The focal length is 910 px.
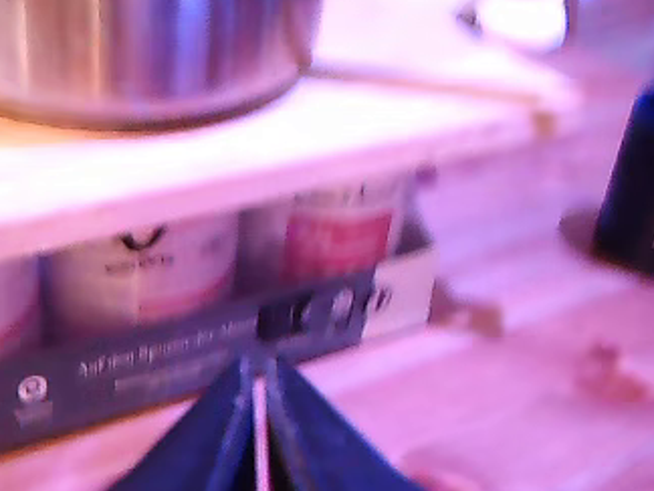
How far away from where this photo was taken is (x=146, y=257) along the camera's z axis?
0.394 metres

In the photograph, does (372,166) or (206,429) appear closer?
(206,429)

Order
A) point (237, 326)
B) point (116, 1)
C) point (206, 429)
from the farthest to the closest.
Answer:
point (237, 326)
point (116, 1)
point (206, 429)

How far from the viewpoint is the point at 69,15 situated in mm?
342

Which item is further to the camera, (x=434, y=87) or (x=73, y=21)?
(x=434, y=87)

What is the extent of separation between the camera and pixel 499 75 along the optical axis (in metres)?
0.471

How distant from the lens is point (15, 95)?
0.367m

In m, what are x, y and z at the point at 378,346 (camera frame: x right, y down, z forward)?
(0.027, 0.054, 0.500)

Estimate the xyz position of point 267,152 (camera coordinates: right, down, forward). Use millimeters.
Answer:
(-25, -39, 380)

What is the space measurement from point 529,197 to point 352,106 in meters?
0.266

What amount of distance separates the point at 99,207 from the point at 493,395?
24.1cm

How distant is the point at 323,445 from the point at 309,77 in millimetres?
360

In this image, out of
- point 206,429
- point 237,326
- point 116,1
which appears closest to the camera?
point 206,429

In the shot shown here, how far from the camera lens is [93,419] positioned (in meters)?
0.422

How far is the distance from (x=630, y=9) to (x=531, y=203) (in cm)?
44.9

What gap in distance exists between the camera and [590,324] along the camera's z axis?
1.779 feet

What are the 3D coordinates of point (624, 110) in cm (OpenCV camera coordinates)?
(24.8, -11.5, 79.2)

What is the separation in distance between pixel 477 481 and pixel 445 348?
9.1 cm

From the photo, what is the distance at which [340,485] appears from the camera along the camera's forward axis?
0.095 metres

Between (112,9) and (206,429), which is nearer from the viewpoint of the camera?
(206,429)

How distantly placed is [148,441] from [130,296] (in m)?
0.072

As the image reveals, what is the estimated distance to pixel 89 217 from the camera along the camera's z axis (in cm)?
33.3

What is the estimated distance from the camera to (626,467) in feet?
1.484
